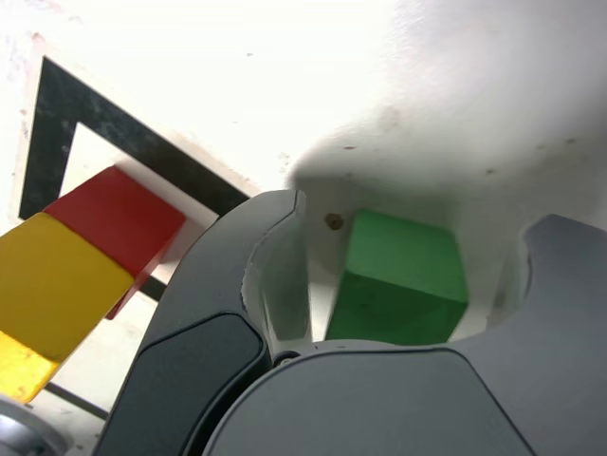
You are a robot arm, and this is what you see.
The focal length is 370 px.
point (31, 39) depth (from camera)	0.139 meters
camera range to the green cube @ (398, 277)	0.116 meters
point (536, 152) depth (from camera)	0.121 meters
